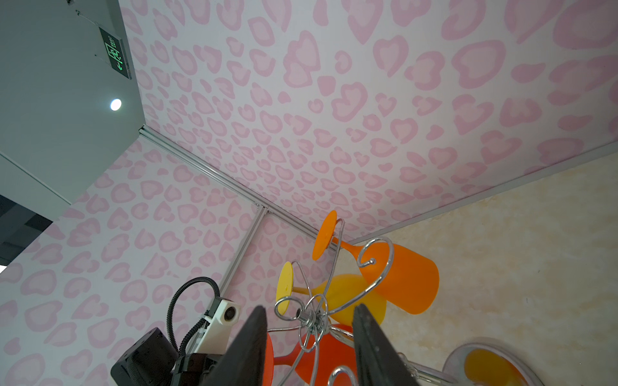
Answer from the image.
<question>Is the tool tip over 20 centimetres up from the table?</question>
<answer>yes</answer>
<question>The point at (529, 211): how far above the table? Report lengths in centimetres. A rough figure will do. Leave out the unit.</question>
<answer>0</answer>
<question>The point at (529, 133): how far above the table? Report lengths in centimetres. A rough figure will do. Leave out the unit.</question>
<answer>7</answer>
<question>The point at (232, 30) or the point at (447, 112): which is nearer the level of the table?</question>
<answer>point at (447, 112)</answer>
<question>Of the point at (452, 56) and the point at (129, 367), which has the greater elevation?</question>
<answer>point at (129, 367)</answer>
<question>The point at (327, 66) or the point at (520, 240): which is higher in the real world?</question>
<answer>point at (327, 66)</answer>
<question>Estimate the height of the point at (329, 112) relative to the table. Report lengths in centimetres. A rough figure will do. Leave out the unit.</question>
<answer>39</answer>
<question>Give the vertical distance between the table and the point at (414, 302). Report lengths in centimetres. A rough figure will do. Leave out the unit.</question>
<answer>19</answer>
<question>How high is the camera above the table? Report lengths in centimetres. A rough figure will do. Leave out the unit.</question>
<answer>44</answer>
